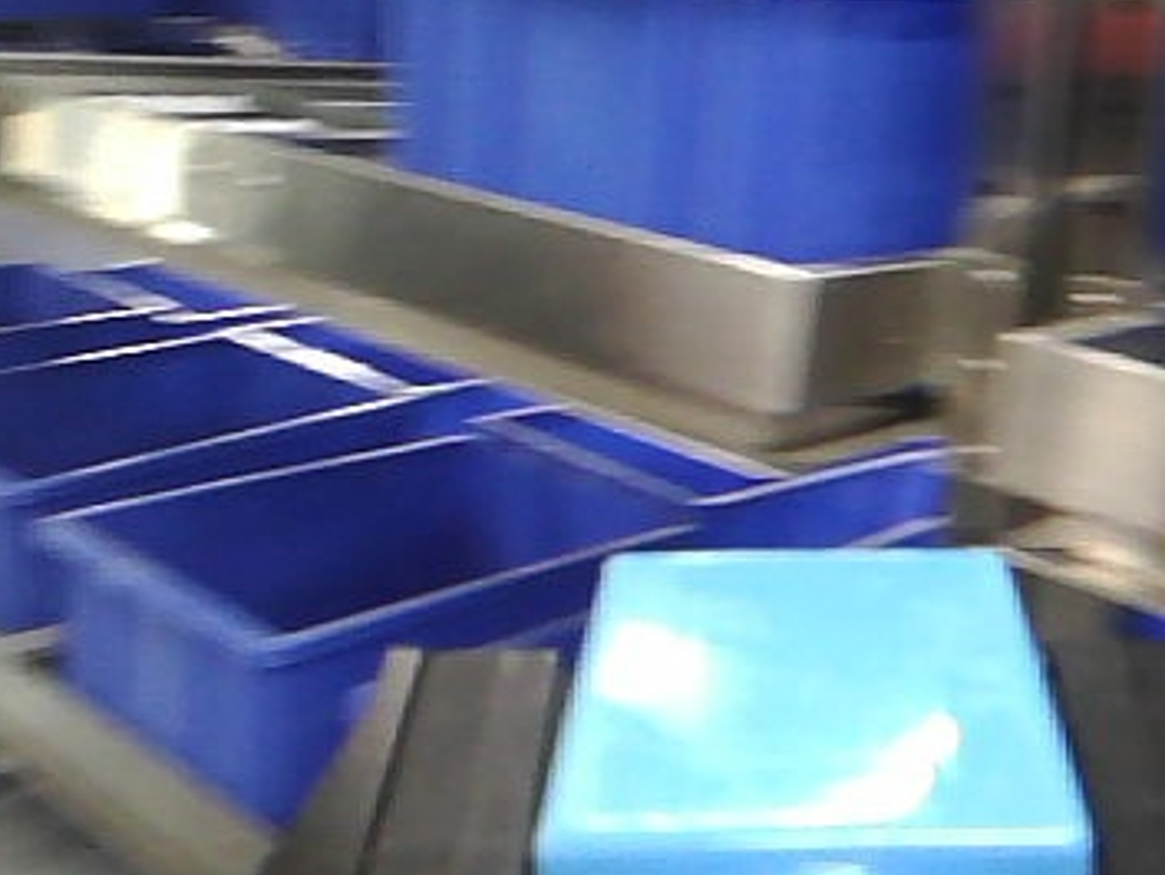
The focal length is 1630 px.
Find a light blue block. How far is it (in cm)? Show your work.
Location: (816, 837)
Edges: (539, 860), (1090, 860)
Size in pixels = 1090 - 539 = 551 px
Actual size ≈ 3.1 cm
Depth = focal length · actual size / size in pixels = 1630 · 3.1 / 551 = 9.2 cm
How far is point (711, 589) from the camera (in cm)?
11.5
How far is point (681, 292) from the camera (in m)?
0.845
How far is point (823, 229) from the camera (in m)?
0.846
